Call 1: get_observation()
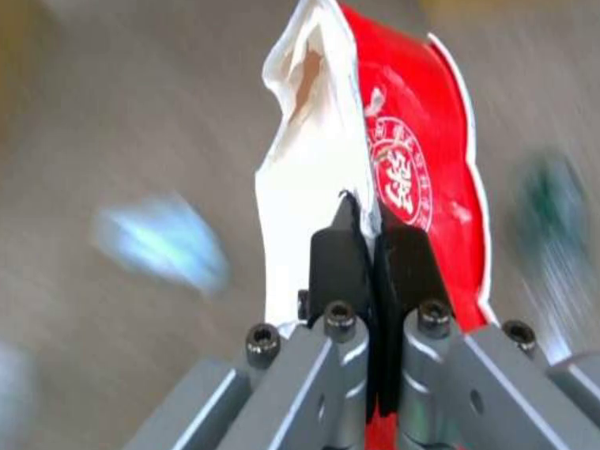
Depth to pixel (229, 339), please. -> Pixel (229, 339) lies at roughly 0.340 metres from the camera.
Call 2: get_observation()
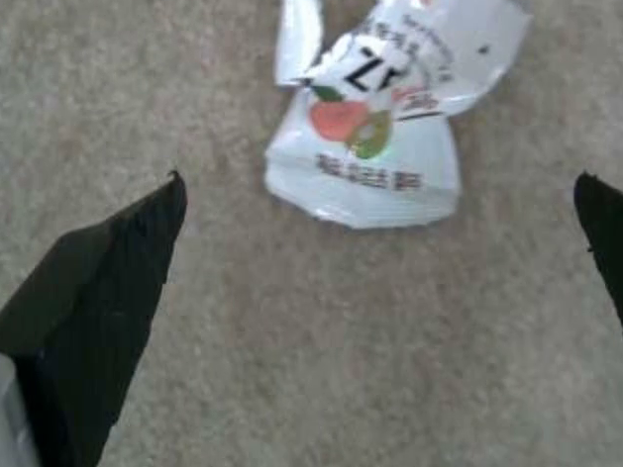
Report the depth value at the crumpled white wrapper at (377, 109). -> Measured from the camera, the crumpled white wrapper at (377, 109) is 0.141 metres away.
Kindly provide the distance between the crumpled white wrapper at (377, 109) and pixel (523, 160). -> Straight-line distance, the crumpled white wrapper at (377, 109) to pixel (523, 160): 0.047 metres.
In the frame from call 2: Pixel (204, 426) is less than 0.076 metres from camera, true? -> no
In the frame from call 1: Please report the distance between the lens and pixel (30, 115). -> The distance between the lens and pixel (30, 115) is 0.527 metres.
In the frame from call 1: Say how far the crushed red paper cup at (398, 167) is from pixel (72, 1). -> The 3D distance between the crushed red paper cup at (398, 167) and pixel (72, 1) comes to 0.710 metres.
